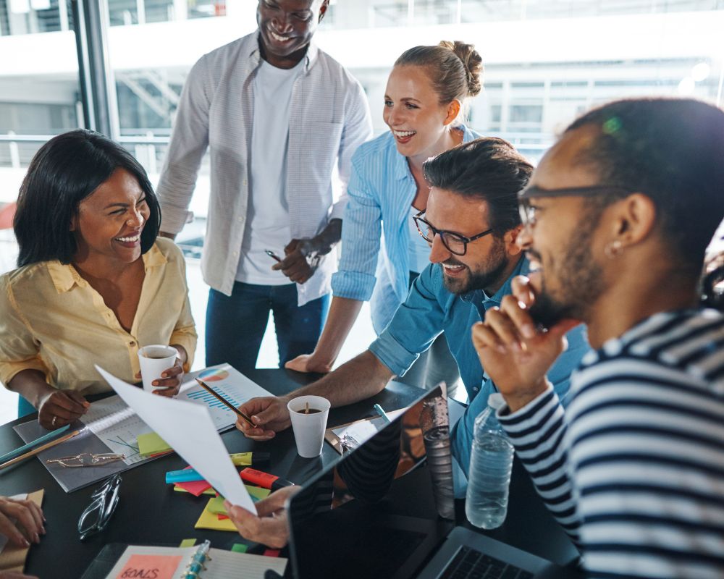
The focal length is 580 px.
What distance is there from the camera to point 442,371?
211 centimetres

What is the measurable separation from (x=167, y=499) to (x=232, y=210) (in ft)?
4.40

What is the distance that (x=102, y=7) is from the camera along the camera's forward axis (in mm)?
3455

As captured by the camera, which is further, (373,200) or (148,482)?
(373,200)

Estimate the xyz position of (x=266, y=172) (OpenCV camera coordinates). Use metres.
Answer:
(-0.36, -0.44, 2.19)

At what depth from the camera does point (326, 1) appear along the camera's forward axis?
2062 mm

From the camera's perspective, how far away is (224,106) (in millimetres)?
2117

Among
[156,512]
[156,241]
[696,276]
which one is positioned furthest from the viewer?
[156,241]

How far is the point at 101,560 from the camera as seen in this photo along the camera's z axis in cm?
89

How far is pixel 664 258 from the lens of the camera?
0.70 meters

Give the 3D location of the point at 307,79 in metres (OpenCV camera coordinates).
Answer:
(-0.20, -0.78, 2.15)

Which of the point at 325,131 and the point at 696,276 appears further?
the point at 325,131

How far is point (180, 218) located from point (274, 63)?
2.23 ft

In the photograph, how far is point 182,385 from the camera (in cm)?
150

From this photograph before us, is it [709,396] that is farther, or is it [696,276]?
[696,276]

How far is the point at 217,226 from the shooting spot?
2213 millimetres

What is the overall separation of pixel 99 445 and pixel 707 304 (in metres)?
1.16

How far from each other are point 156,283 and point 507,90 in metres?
3.08

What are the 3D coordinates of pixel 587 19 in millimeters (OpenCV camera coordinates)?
(1312, -1569, 3357)

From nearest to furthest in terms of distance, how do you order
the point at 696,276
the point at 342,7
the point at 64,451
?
the point at 696,276, the point at 64,451, the point at 342,7

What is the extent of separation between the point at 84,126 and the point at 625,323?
3723 millimetres

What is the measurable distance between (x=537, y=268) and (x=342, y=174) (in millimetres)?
1583

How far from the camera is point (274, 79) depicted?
2170 mm
